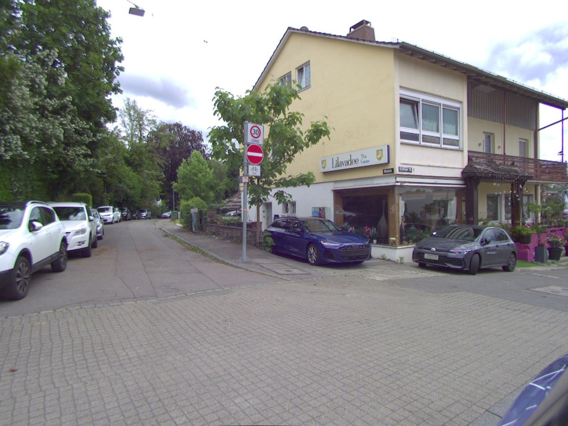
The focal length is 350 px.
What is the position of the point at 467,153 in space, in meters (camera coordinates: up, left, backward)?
(2.77, -8.76, -17.56)

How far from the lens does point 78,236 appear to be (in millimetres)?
9737

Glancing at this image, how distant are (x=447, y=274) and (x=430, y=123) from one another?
609cm

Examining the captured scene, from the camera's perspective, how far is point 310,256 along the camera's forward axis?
1101cm

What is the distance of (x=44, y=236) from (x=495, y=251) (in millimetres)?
12276

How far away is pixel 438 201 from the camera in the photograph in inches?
626

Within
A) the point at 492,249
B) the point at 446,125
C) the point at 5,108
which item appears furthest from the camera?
the point at 446,125

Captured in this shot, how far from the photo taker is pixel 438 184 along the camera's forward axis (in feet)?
45.0

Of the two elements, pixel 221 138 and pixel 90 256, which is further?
pixel 221 138

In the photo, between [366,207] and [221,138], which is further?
[366,207]

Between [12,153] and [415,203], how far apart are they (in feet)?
57.3

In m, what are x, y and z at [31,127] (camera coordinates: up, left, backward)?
(2.76, 8.47, -11.21)

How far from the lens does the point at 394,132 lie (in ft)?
40.5

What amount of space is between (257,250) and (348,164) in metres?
4.88

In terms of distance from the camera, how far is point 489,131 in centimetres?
1907

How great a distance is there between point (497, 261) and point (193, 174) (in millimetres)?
36889

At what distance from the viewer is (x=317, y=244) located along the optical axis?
35.0 feet

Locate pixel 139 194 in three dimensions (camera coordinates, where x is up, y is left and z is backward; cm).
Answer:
(255, 2086, -4931)

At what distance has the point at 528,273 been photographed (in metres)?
11.5

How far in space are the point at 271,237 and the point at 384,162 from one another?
4743 millimetres

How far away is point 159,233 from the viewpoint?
67.5 ft

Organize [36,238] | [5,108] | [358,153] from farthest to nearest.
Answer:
[358,153] → [5,108] → [36,238]
